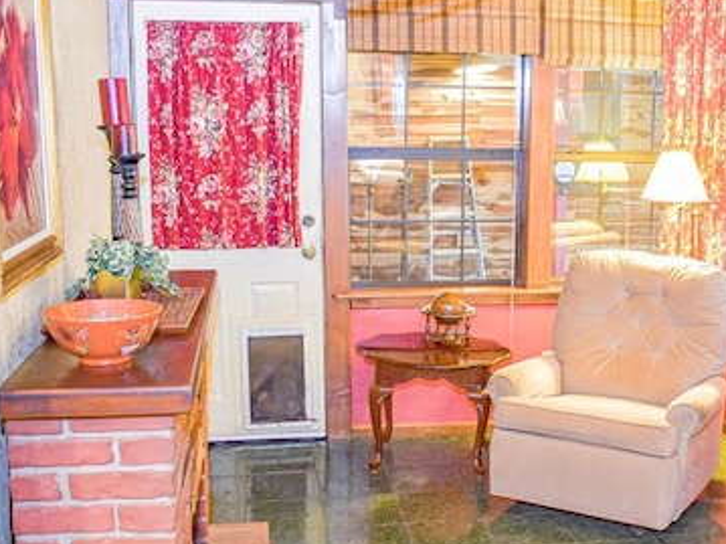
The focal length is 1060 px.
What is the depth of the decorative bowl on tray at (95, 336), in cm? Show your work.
Edges: (43, 324), (159, 324)
True span ≈ 25.1 cm
Span in the image = 159 - 43 = 116 px
Depth = focal length · true span / span in the image = 1060 · 25.1 / 116 = 229.4 cm
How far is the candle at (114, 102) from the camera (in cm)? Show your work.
Edges: (112, 77), (116, 127)
True span ≈ 13.9 cm
Span in the image = √((116 - 112)² + (127 - 77)²) = 50 px
Depth = focal length · true span / span in the image = 1060 · 13.9 / 50 = 294.7 cm
